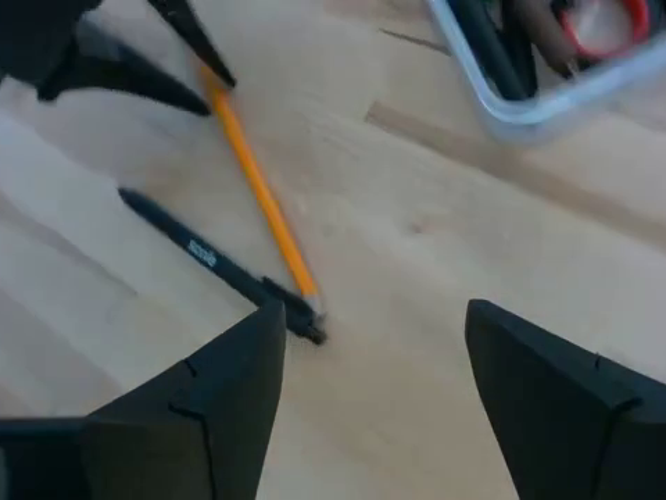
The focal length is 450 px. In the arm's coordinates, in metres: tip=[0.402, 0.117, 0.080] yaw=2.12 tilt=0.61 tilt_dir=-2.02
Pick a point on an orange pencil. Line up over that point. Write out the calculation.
Orange pencil: pixel (224, 110)
Where the gripper would land: (442, 322)
Gap right in the picture ≈ -0.112 m
Gap up in the picture ≈ 0.111 m
Picture right, in the arm's axes = (cos(yaw), sin(yaw)) = (cos(2.12), sin(2.12)) = (-0.522, 0.853)
Picture up, in the arm's axes = (-sin(yaw), cos(yaw)) = (-0.853, -0.522)
Move = gap right × picture right + gap up × picture up = -0.112 × (-0.522, 0.853) + 0.111 × (-0.853, -0.522) = (-0.036, -0.153) m
New position = tip + move = (0.402, 0.117) + (-0.036, -0.153) = (0.366, -0.036) m
Distance to move = √((-0.036)² + (-0.153)²) = 0.157 m
Lined up before the move (within 0.02 m)? 0.157 ≥ 0.02, so no
